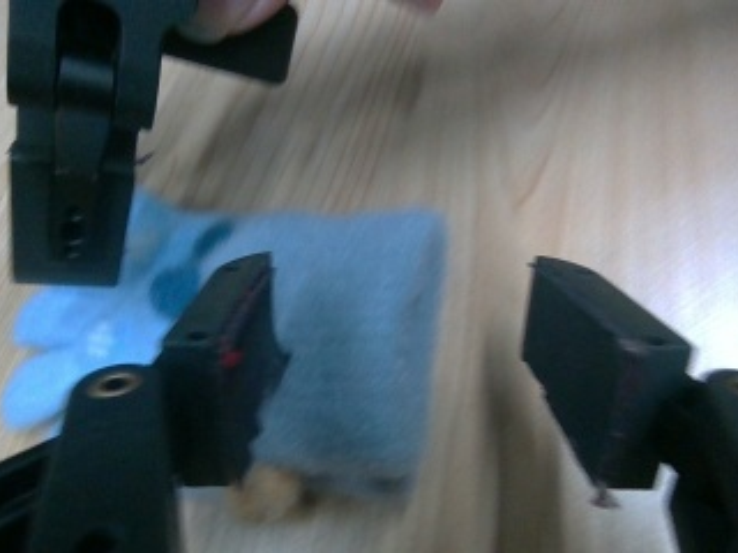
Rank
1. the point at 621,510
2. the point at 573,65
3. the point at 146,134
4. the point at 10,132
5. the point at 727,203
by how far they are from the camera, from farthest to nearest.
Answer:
the point at 10,132, the point at 146,134, the point at 573,65, the point at 727,203, the point at 621,510

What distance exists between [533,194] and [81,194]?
117 mm

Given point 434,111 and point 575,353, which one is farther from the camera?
point 434,111

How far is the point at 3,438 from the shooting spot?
148 millimetres

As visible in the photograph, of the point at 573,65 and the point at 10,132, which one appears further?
the point at 10,132

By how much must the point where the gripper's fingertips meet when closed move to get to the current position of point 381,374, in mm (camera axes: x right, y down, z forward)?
(-4, 15, 2)

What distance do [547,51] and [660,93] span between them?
4.0 centimetres

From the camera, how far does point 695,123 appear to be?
145 millimetres

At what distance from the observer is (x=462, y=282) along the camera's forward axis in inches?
5.42

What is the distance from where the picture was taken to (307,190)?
0.553ft

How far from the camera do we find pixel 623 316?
0.253 ft

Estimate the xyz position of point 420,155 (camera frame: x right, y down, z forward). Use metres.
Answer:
(0.017, -0.039, 0.164)

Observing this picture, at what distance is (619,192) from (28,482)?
145mm

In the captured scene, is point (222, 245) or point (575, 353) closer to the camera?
point (575, 353)

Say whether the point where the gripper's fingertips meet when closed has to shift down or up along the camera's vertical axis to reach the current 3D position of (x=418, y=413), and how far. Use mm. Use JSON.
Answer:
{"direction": "down", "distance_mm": 25}

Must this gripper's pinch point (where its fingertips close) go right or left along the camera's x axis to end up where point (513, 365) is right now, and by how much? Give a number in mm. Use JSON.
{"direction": "right", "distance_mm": 29}

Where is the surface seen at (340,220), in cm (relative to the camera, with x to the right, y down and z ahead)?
(-0.8, -1.6, 14.5)

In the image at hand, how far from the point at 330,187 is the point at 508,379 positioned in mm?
84

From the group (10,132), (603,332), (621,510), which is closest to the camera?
(603,332)

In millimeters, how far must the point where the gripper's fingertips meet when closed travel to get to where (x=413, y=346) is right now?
15

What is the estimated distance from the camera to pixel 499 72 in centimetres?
17.4

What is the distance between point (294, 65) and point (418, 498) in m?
0.17

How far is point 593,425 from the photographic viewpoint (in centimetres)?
7.8

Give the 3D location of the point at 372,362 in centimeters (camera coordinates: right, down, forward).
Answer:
(0.1, 2.0, 11.7)

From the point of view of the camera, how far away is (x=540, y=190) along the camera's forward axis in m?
0.15

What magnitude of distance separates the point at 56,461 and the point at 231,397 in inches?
0.99

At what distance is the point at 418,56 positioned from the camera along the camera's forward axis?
189 millimetres
